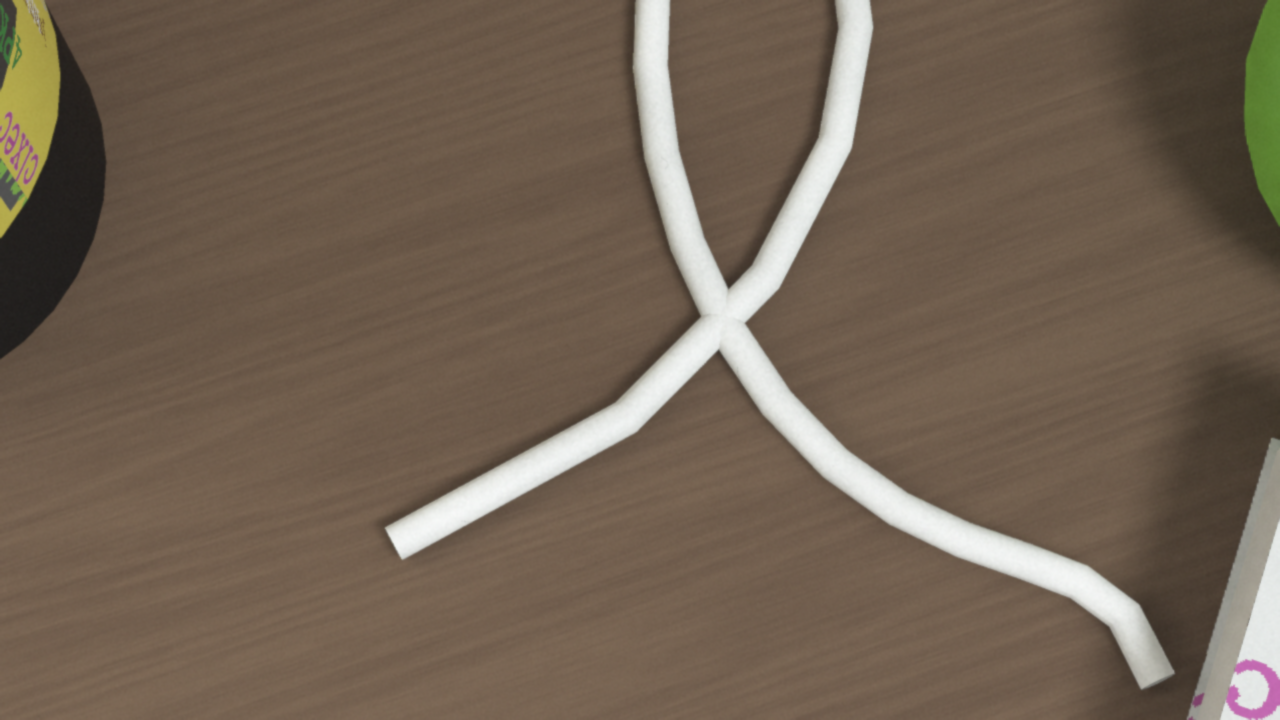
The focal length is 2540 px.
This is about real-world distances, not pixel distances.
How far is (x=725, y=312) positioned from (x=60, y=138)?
0.120 meters

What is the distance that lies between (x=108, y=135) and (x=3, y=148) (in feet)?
0.214

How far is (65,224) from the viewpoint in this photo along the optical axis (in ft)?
1.474

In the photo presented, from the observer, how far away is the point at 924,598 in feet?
1.468

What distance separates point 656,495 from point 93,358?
0.105 meters

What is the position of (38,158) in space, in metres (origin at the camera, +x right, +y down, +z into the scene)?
(-0.101, -0.034, 0.425)

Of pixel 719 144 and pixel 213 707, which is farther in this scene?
pixel 719 144

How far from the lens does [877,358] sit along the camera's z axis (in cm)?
46.0

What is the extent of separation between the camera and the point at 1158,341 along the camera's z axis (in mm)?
461

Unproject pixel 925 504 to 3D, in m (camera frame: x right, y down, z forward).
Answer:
(0.050, 0.025, 0.447)

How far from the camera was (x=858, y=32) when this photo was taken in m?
0.472

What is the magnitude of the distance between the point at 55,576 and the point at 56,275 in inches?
2.12

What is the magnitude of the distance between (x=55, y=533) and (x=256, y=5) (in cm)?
10.7

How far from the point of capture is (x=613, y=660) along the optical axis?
44.4 cm

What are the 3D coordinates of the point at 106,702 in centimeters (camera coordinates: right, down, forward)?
(-9.3, 6.0, 44.2)

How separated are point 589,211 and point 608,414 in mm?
41

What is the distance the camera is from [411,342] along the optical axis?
1.513ft

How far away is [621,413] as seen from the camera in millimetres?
451

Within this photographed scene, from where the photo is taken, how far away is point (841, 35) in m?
0.473
